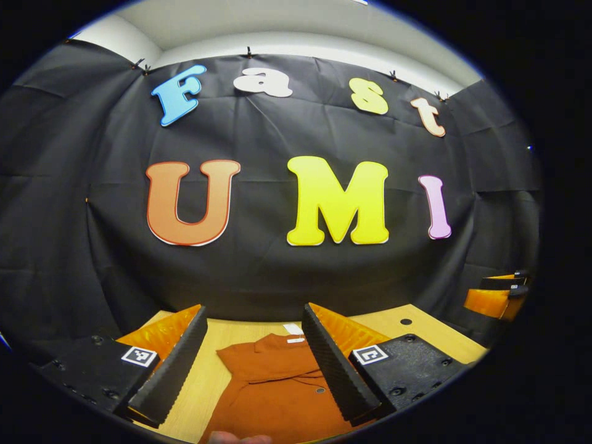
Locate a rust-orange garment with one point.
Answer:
(278, 385)

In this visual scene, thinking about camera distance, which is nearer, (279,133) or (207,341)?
(207,341)

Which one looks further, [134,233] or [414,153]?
[414,153]

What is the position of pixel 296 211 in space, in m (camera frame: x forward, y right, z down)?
(0.558, 0.003, -0.033)

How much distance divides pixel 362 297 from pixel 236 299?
42.1 cm

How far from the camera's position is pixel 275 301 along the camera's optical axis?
558 millimetres

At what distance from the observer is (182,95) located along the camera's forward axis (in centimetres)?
51.2

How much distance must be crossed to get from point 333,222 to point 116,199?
2.302ft

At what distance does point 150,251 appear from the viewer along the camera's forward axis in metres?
0.47

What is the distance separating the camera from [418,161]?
2.124 ft

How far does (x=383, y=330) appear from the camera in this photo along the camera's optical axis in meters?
0.53

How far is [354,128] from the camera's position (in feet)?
2.00

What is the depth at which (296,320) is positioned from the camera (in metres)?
0.60

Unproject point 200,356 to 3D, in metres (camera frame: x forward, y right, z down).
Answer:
(0.344, -0.218, 0.392)

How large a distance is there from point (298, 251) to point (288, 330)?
30.0cm

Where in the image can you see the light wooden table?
[209,379]

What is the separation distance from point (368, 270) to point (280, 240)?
305 millimetres

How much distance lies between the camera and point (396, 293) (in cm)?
64.8

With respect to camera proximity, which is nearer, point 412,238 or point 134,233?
point 134,233
